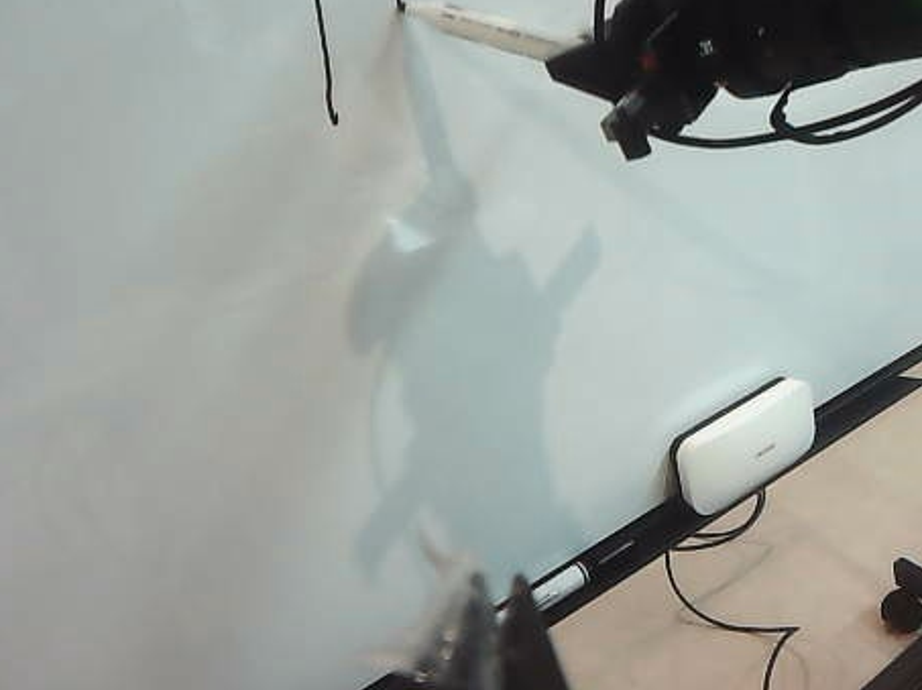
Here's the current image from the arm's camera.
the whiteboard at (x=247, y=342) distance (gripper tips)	16.7 inches
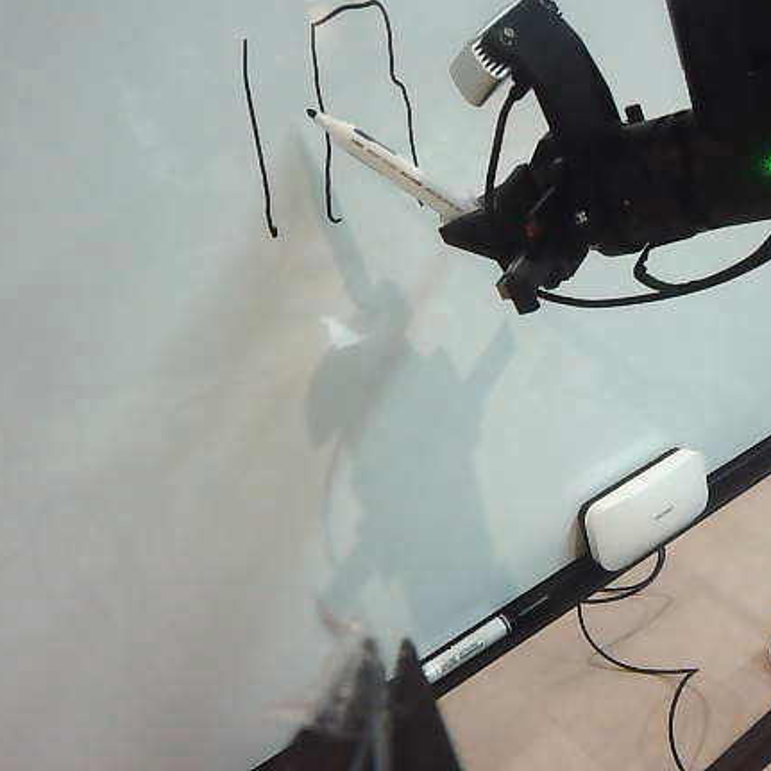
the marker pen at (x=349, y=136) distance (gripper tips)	16.0 inches
